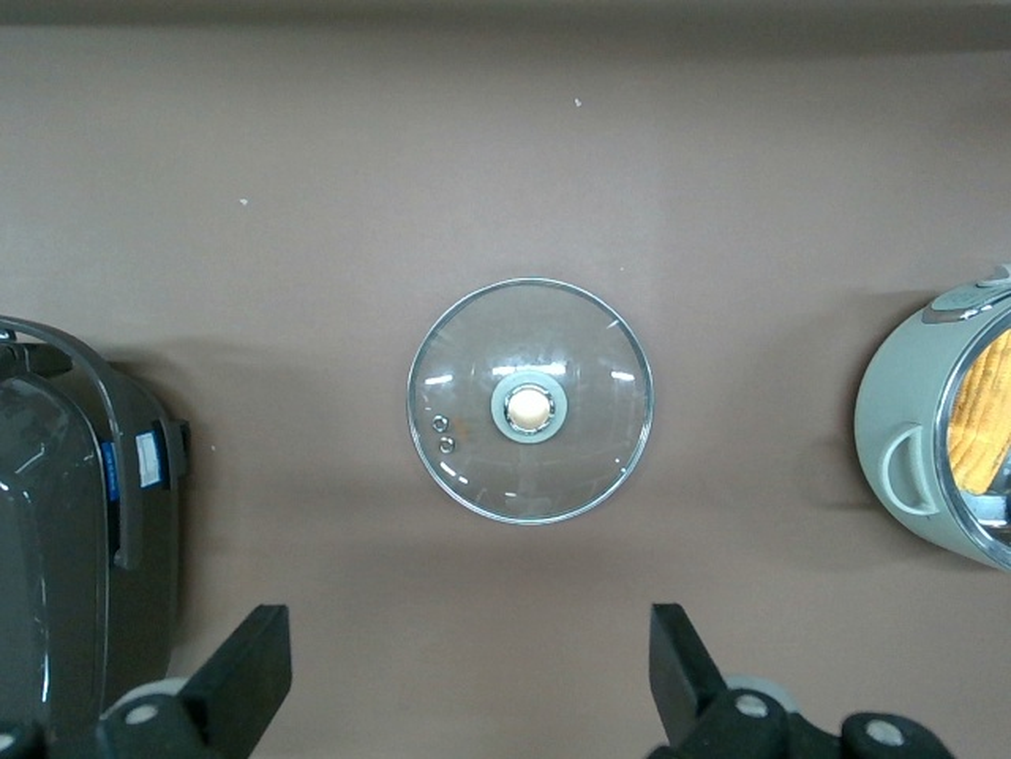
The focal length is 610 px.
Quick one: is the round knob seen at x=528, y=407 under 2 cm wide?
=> nope
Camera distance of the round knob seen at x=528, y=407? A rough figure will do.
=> 58 cm
